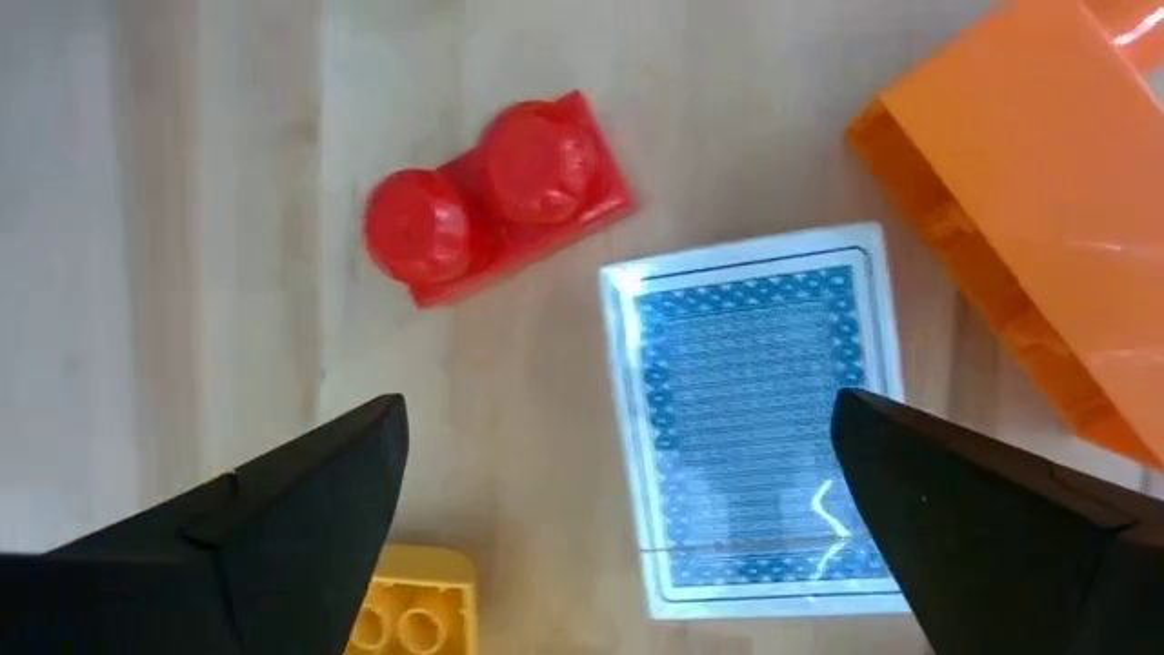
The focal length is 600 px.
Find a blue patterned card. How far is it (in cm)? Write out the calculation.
Location: (764, 428)
Endpoints: (740, 241), (786, 618)
Span in the image = sqrt((786 - 740)^2 + (618 - 241)^2) = 380 px
True span ≈ 9.1 cm
Depth = focal length * true span / span in the image = 600 * 9.1 / 380 = 14.4 cm
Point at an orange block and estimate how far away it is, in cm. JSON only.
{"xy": [1037, 217], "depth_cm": 11.3}
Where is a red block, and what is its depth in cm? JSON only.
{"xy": [495, 191], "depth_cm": 13.1}
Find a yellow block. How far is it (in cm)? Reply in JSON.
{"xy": [410, 617], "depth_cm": 16.0}
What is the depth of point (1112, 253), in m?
0.111
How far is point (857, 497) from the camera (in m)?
0.100
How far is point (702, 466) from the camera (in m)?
0.144
